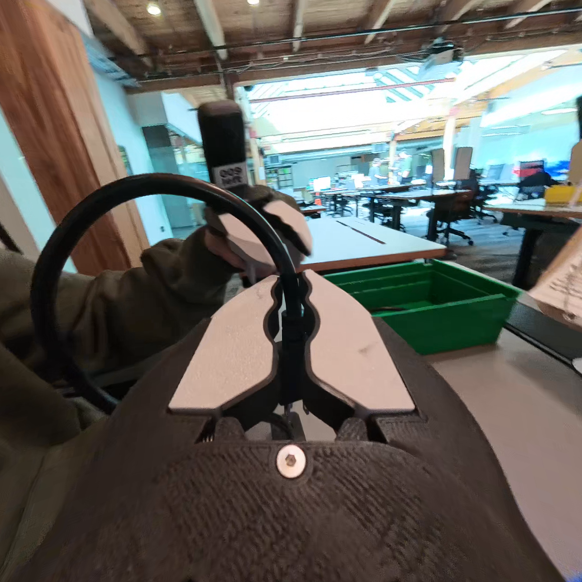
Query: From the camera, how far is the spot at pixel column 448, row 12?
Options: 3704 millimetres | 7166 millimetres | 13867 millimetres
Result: 3704 millimetres
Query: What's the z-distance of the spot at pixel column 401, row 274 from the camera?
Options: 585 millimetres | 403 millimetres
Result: 585 millimetres
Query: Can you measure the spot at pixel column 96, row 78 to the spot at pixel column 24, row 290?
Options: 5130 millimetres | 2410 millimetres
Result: 5130 millimetres
